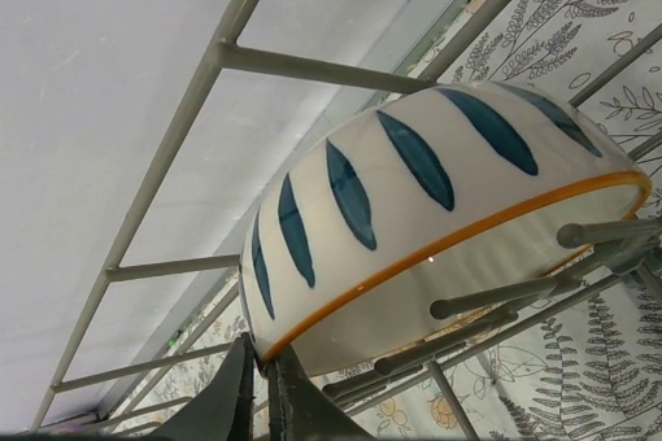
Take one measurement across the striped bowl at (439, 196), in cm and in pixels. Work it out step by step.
Physical size ~ 9.5 cm
Edge pixels: (243, 306), (589, 119)
Apparent size = sqrt((589 - 243)**2 + (306 - 119)**2) = 393 px
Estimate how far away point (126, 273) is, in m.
0.17
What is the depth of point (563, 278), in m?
0.15
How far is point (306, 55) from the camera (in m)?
0.27
